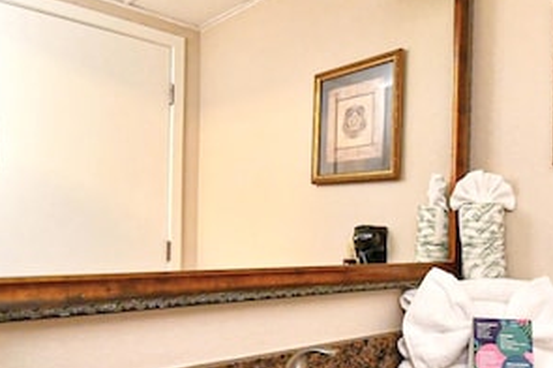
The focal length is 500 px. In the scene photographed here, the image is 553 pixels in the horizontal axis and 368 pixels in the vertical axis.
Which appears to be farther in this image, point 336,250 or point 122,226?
point 336,250

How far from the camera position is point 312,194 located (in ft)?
3.53

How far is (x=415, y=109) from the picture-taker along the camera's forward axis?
4.05 ft

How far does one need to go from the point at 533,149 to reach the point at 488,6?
40 centimetres

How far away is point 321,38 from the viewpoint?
1.15 m

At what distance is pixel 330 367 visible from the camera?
967 mm

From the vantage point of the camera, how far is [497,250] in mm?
1133

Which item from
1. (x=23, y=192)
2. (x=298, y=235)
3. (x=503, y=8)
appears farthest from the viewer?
(x=503, y=8)

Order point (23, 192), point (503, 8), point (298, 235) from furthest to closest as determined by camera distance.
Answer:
point (503, 8)
point (298, 235)
point (23, 192)

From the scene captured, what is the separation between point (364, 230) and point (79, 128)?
25.1 inches

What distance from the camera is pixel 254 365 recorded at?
86cm

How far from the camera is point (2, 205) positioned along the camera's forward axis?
718 mm

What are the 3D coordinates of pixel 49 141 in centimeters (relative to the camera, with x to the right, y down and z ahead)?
(-33, -6, 78)

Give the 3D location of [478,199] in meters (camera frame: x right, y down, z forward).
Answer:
(0.49, 0.04, 1.16)

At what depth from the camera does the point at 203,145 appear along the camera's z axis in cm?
92

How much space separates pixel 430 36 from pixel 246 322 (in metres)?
0.85

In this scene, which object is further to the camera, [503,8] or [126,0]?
[503,8]

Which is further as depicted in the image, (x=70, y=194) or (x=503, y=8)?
(x=503, y=8)

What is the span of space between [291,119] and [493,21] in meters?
0.61

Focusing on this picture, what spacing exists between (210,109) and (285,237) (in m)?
0.28

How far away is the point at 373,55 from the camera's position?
3.97 feet

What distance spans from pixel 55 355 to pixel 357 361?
57cm

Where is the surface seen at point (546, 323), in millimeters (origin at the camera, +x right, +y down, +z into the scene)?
(562, 291, 964)
